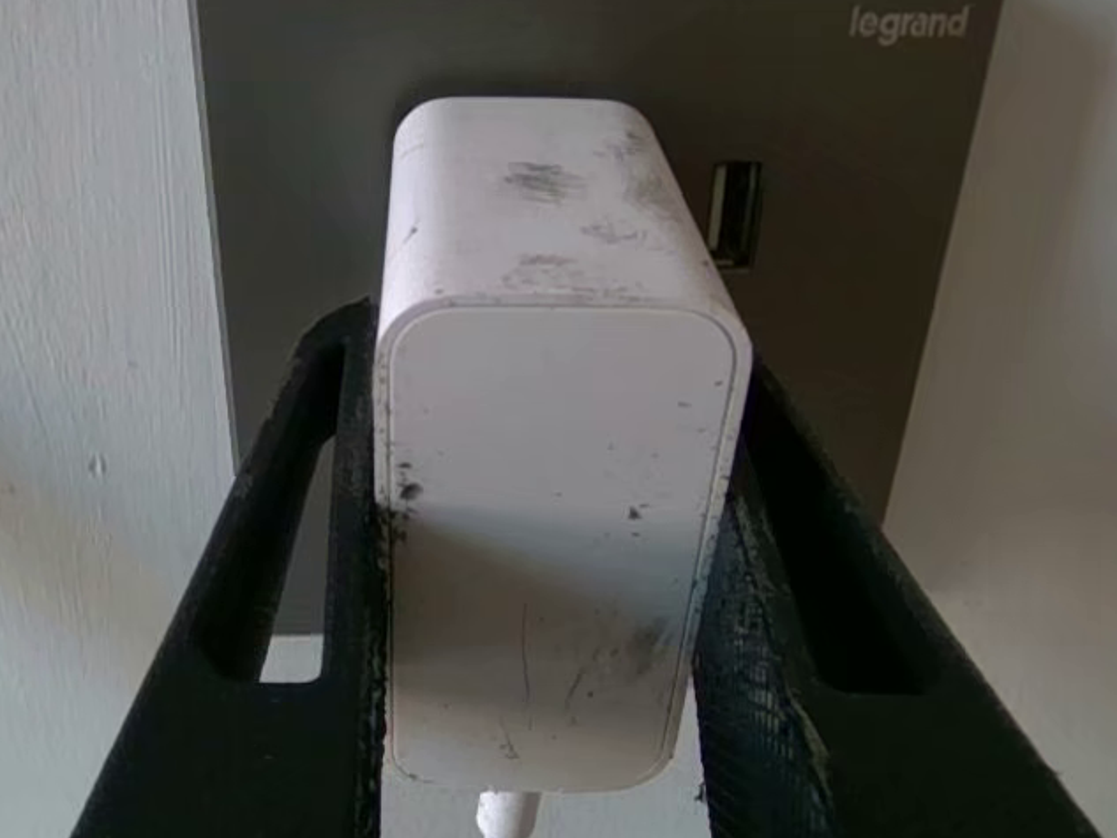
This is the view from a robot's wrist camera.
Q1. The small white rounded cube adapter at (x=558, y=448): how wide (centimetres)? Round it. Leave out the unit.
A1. 3

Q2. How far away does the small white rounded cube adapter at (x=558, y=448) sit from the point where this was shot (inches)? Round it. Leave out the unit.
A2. 4

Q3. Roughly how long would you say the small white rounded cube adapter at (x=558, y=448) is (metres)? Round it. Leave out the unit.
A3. 0.07

